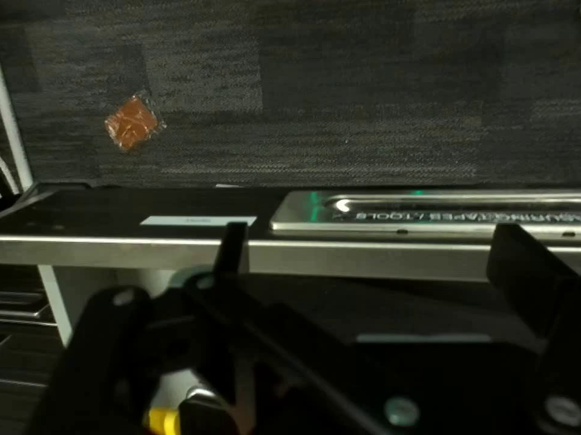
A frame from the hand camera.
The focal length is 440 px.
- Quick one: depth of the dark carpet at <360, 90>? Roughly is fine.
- ~99cm
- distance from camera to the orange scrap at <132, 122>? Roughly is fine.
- ~116cm
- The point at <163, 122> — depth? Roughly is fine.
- ~114cm
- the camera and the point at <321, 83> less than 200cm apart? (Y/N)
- Y
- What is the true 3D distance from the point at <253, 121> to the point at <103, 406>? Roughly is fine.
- ~104cm
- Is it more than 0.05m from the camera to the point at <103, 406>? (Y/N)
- Y
